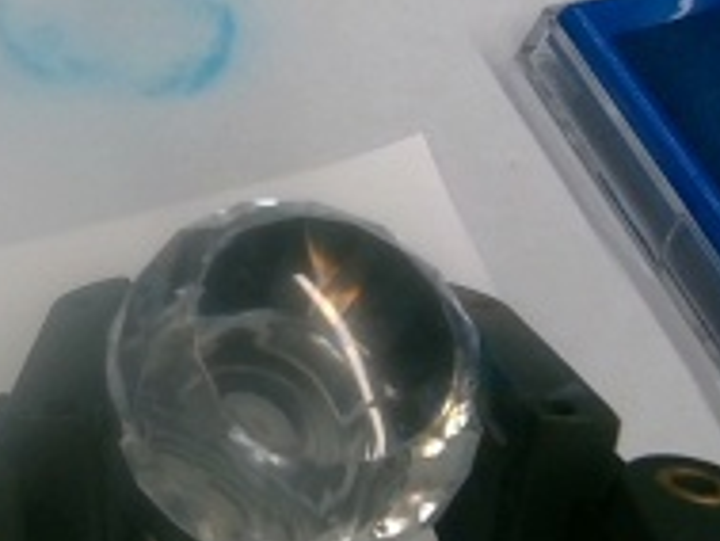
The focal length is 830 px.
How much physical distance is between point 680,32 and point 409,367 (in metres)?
0.129

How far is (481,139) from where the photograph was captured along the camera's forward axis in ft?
0.588

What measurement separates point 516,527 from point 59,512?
4.5 cm

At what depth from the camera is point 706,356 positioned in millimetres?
170

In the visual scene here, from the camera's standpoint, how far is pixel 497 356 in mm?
93

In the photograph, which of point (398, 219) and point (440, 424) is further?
point (398, 219)

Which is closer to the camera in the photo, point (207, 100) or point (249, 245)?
point (249, 245)

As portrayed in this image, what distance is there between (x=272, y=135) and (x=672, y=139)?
0.075 metres

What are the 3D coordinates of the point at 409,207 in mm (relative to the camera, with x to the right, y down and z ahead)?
(9, -12, 165)

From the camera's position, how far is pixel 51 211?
141 mm

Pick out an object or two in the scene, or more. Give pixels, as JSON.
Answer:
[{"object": "clear faceted knob", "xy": [287, 382]}]

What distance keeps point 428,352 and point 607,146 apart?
102 mm

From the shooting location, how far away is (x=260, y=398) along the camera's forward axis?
0.283 ft

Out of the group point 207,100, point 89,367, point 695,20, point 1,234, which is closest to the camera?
point 89,367

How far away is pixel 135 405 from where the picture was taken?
0.082 meters

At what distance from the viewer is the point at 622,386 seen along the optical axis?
161mm

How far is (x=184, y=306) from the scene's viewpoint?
8.8 centimetres

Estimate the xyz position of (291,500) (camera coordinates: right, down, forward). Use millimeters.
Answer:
(-7, 23, 81)
